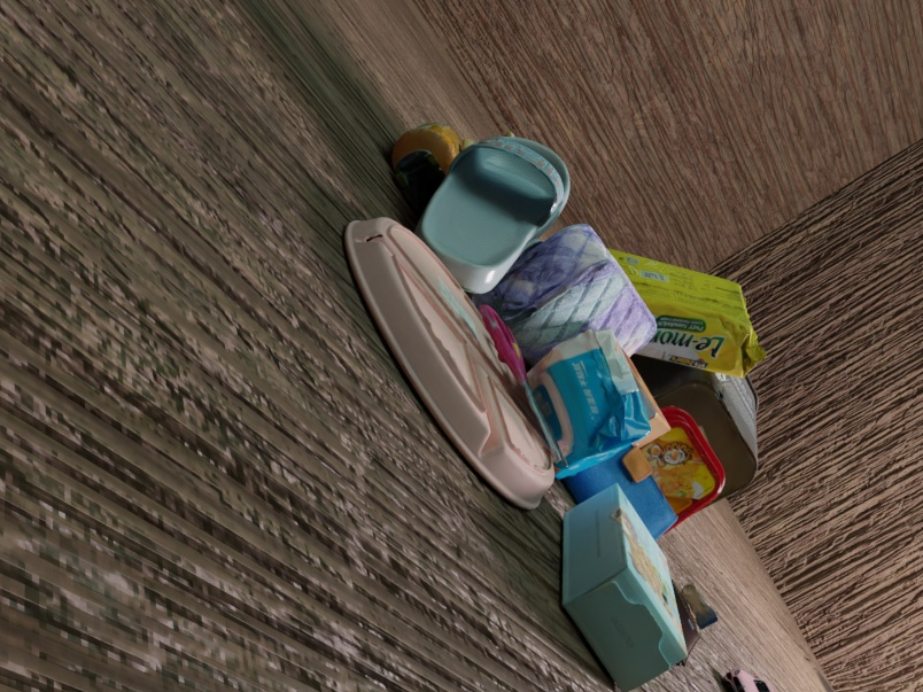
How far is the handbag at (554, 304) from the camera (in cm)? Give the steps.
Opposite edges: (546, 238), (631, 354)
True size: about 14.1 cm
Apparent size = sqrt((631 - 546)^2 + (354 - 238)^2) = 144 px
Focal length: about 1050 px
Distance = focal length * true size / apparent size = 1050 * 14.1 / 144 = 102.8 cm
